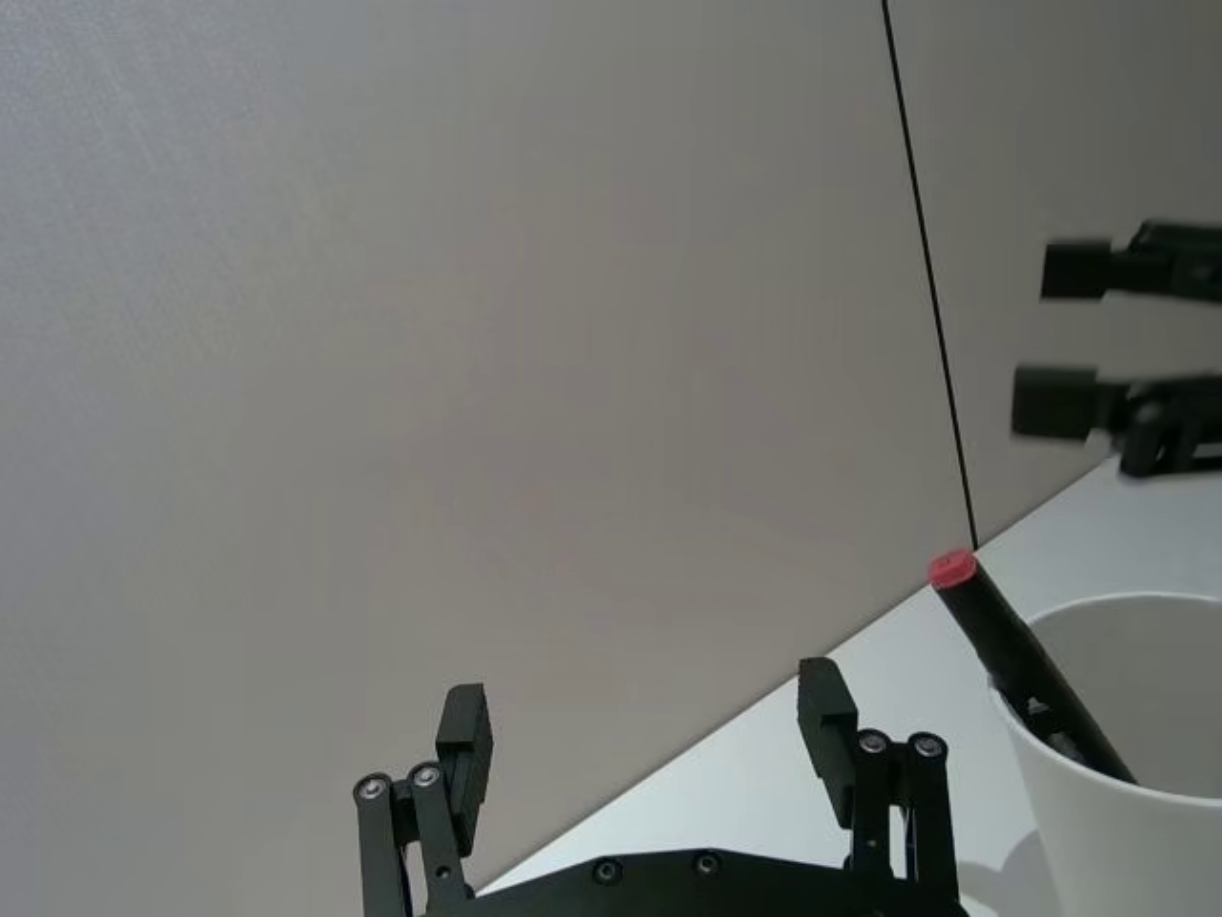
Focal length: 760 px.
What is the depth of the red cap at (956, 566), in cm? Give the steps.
Physical span: about 1.4 cm
Edges: (931, 580), (975, 557)
Span in pixels = sqrt((975 - 931)^2 + (580 - 557)^2) = 50 px
Depth = focal length * physical span / span in pixels = 760 * 1.4 / 50 = 21.3 cm
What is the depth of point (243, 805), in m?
0.298
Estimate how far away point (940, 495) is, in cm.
47.4
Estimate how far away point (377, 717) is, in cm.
32.0
